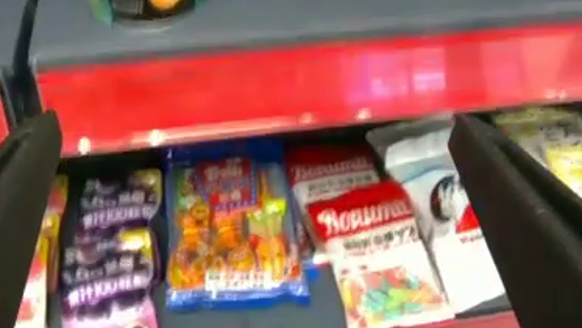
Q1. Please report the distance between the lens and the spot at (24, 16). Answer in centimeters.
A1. approx. 24.6 cm

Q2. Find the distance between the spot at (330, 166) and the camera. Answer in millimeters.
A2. approx. 705 mm

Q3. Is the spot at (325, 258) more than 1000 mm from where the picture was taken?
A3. no

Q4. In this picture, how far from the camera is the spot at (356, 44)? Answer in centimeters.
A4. approx. 24.9 cm

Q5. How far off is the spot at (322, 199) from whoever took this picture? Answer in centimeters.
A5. approx. 65.5 cm

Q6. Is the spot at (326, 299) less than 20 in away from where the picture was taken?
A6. no

